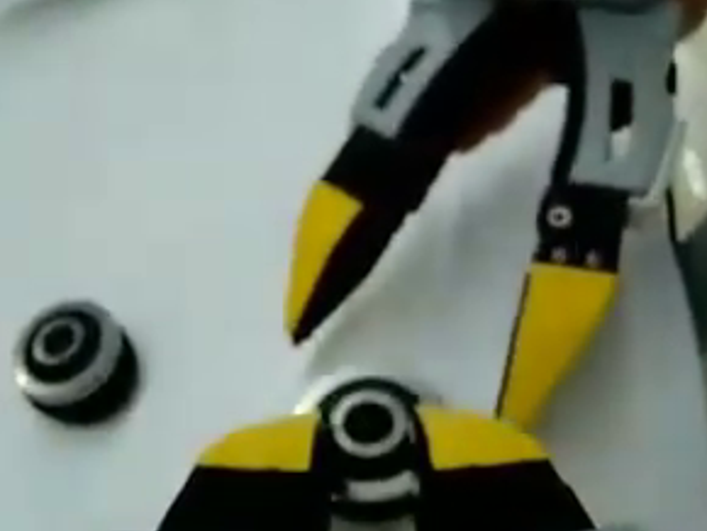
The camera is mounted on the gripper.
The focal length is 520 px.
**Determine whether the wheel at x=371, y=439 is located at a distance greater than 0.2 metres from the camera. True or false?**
false

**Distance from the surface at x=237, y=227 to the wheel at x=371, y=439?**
about 0.118 metres

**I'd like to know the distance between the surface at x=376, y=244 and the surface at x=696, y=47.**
about 2.779 metres

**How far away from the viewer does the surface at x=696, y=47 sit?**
about 2.056 metres

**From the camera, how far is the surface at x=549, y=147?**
about 0.238 metres

